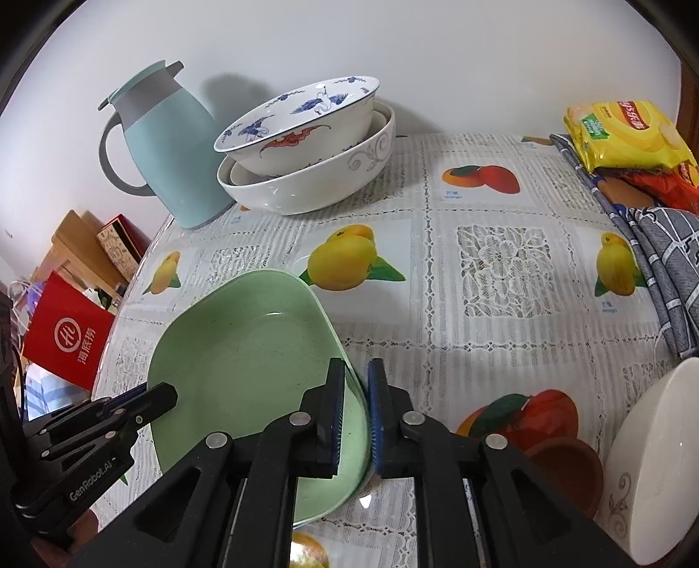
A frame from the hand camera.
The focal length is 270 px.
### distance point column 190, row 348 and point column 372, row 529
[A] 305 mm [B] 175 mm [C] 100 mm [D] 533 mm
[B]

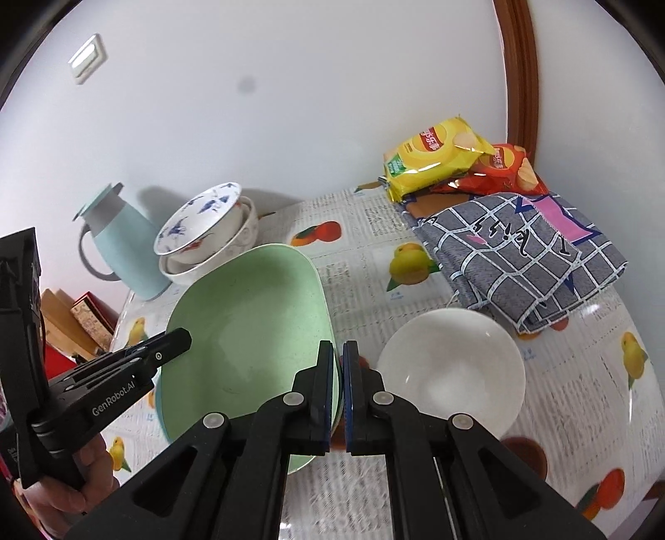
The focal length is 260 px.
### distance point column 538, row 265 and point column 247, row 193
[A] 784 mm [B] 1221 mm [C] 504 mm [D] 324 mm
[C]

